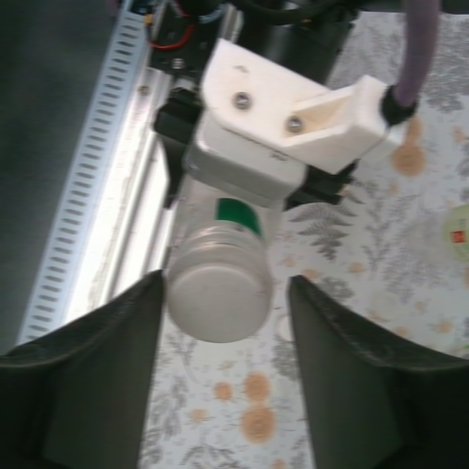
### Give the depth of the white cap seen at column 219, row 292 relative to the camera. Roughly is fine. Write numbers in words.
fourteen centimetres

